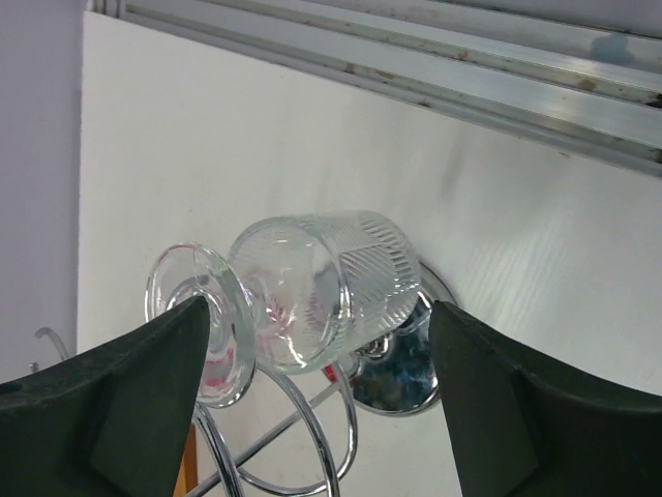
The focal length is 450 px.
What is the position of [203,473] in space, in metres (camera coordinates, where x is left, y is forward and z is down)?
(0.175, 0.610, 0.308)

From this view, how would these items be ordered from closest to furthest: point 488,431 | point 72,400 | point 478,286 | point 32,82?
point 72,400
point 488,431
point 478,286
point 32,82

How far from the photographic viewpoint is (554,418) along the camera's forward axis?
0.068 m

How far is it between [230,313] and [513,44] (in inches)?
11.02

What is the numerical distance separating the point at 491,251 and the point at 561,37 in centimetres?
15.0

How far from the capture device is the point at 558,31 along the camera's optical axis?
0.299 meters

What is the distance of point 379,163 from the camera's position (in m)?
0.366

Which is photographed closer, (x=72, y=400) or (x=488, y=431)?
(x=72, y=400)

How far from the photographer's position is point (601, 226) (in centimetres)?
28.4

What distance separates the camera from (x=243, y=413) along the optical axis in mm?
532

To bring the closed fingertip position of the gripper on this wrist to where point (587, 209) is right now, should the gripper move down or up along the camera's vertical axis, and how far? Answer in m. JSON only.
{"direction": "up", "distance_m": 0.043}

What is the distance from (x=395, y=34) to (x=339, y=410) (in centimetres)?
34.3

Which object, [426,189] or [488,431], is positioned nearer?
[488,431]

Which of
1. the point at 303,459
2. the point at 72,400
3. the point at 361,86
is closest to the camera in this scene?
the point at 72,400

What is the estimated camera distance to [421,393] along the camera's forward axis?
1.202ft

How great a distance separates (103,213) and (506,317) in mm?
546

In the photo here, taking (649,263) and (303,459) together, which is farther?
(303,459)

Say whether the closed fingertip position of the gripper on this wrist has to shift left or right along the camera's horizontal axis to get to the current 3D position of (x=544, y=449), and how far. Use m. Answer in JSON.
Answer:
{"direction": "right", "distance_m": 0.038}

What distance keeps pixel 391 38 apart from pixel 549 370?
0.329 metres

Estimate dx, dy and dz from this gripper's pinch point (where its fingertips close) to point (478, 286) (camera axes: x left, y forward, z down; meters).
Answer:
(-0.115, 0.188, 0.010)

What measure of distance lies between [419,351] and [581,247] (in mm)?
140

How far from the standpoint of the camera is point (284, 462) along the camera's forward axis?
19.90 inches

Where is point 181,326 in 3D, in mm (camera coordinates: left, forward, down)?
(39, 116, 20)

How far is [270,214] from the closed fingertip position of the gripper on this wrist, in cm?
30.6

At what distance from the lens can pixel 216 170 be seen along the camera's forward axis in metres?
0.478

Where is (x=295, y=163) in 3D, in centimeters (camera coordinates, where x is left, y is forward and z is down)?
(3.3, 41.6, -7.9)

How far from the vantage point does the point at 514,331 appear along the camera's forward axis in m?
0.329
